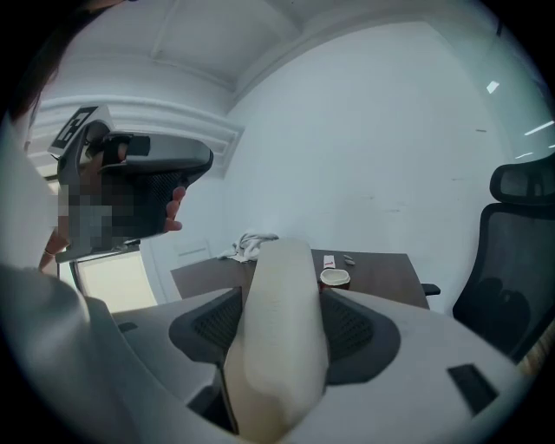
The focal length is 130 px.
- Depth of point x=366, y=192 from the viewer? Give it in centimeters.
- around 69.5cm
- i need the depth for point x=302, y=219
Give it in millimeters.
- around 1012mm
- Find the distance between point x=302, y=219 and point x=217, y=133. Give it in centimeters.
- around 151.2cm
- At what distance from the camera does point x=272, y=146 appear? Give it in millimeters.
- around 1121mm
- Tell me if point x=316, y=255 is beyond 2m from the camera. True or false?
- false
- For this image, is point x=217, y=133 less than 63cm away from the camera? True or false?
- false
